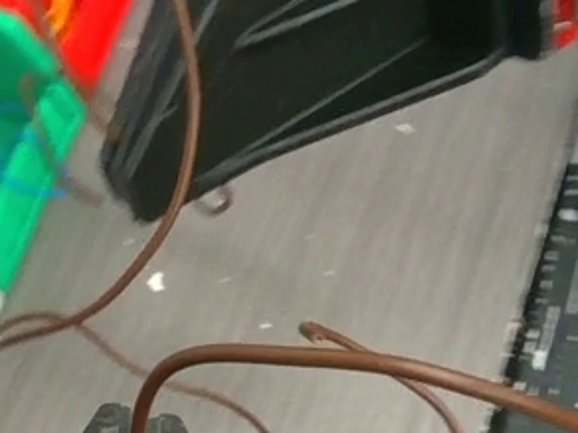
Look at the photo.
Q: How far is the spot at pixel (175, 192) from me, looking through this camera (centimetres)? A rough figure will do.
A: About 16 cm from the camera.
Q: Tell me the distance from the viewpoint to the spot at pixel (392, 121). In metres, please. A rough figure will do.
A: It's about 0.54 m away.
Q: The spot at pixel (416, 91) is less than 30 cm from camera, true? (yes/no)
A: yes
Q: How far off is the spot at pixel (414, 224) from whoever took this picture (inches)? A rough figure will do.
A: 20 in, roughly.
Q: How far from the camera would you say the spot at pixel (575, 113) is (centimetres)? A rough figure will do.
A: Depth: 58 cm.
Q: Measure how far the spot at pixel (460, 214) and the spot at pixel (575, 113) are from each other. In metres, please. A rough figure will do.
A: It's about 0.11 m.
